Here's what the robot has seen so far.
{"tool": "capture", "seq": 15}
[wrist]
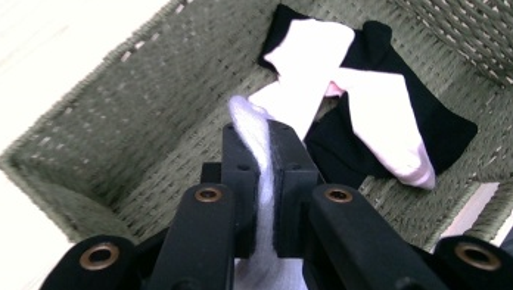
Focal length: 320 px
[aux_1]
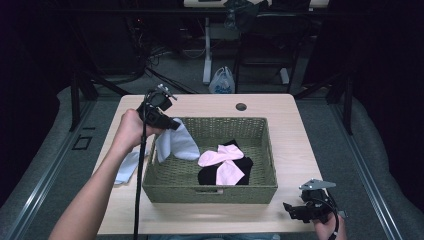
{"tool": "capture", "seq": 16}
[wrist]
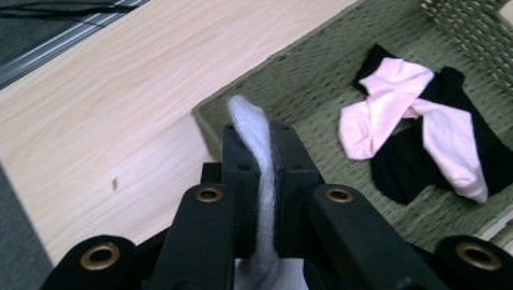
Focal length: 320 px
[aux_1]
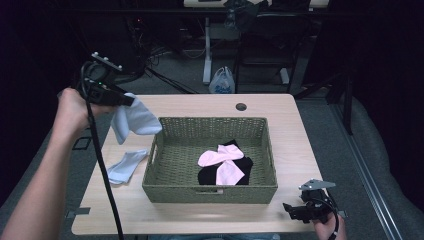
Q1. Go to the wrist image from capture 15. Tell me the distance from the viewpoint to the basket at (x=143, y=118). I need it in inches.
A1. Roughly 12.3 inches from the viewpoint.

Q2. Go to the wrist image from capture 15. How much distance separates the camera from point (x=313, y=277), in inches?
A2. Looks like 3.1 inches.

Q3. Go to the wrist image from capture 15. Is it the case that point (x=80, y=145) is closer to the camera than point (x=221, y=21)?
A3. yes

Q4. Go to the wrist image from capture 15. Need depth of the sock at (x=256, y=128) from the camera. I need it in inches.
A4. I'd say 4.5 inches.

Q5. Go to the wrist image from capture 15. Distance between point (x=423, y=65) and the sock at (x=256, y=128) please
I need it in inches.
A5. Around 12.6 inches, point to point.

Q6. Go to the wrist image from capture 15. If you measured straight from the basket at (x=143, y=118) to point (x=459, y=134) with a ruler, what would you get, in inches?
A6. Looks like 12.3 inches.

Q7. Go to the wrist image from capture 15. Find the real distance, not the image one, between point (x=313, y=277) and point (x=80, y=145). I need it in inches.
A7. That's roughly 9.2 inches.

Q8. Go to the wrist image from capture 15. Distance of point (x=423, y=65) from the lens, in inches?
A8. Close to 14.3 inches.

